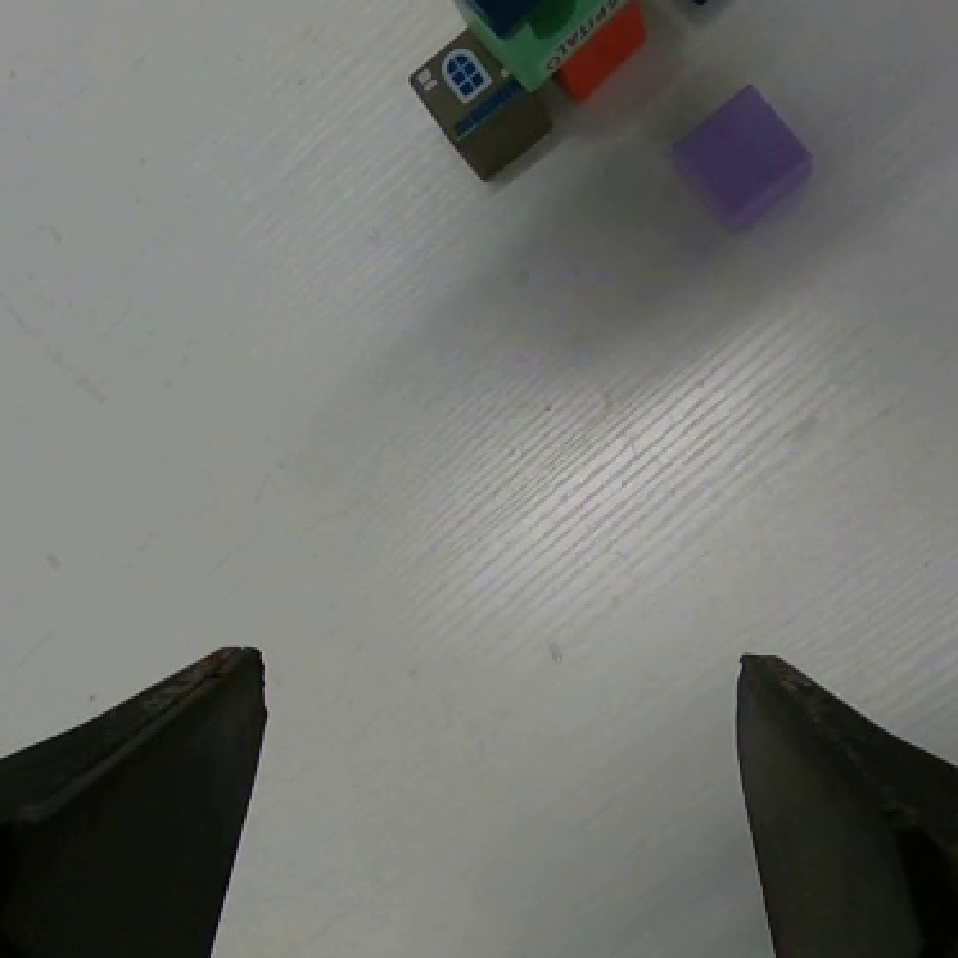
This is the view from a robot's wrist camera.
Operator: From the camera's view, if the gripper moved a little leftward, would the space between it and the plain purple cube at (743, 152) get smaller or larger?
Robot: Larger.
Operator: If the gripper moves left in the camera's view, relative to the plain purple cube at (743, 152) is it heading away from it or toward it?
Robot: Away from it.
